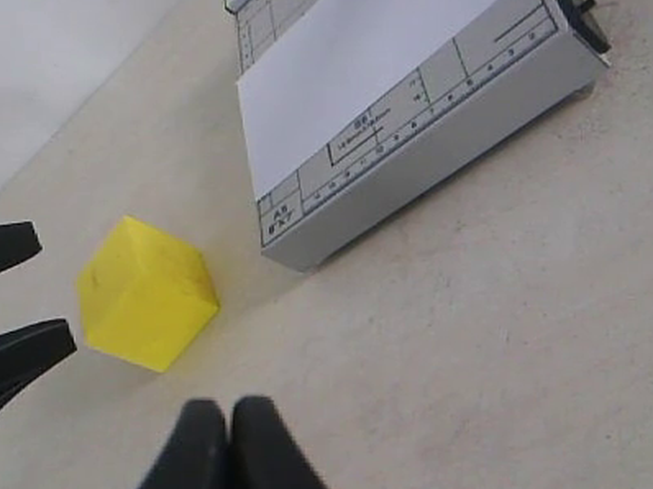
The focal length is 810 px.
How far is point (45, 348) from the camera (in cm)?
42.4
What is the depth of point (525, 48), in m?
0.329
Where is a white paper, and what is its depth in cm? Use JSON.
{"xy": [378, 23], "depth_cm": 41.3}
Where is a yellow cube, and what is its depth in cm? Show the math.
Pixel: (145, 286)
Opposite edges: (106, 351), (185, 242)
Span in pixels = √((185 - 106)² + (351 - 242)²) = 135 px
Actual span ≈ 8.4 cm
Distance = focal length × actual span / span in pixels = 810 × 8.4 / 135 = 50.4 cm
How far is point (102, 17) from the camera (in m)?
0.735
